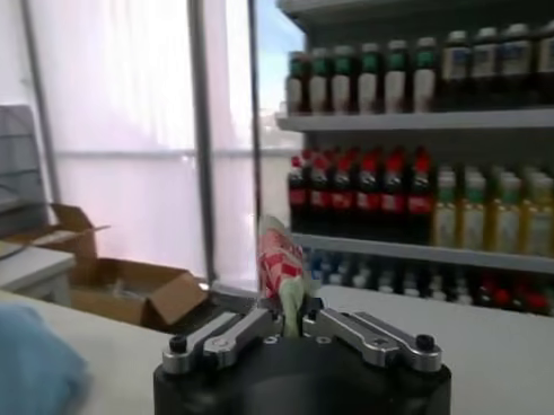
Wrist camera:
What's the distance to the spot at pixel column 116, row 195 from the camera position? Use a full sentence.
The estimated depth of the spot at pixel column 116, row 195 from the camera is 2.31m.
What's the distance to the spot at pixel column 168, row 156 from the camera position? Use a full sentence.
The estimated depth of the spot at pixel column 168, row 156 from the camera is 2.11m.
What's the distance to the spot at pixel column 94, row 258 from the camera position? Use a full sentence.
The estimated depth of the spot at pixel column 94, row 258 from the camera is 2.30m.
